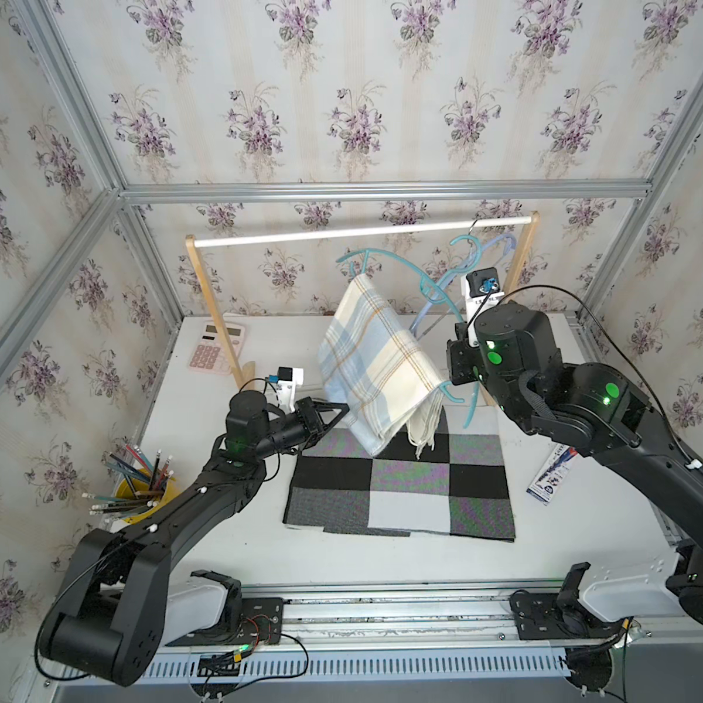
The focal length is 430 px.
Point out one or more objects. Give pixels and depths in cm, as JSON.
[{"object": "yellow pencil cup", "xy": [129, 483], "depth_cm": 80.2}, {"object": "pink calculator", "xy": [208, 354], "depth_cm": 111.7}]
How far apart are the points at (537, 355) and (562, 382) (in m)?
0.075
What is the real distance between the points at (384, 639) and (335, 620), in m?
0.092
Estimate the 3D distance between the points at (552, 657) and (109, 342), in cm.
106.6
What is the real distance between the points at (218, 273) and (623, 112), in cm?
100.9
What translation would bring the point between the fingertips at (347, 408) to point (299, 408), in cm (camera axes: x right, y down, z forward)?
-7.6, -1.0, -7.9
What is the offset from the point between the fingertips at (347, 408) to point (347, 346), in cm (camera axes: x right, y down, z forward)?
0.2, -11.6, -1.5
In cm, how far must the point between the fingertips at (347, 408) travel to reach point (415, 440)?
13.9
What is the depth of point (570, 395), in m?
0.411
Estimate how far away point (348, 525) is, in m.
0.850
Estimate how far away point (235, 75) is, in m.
0.818
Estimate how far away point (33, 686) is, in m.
0.705
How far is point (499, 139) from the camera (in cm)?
91.1
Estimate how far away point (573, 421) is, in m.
0.399
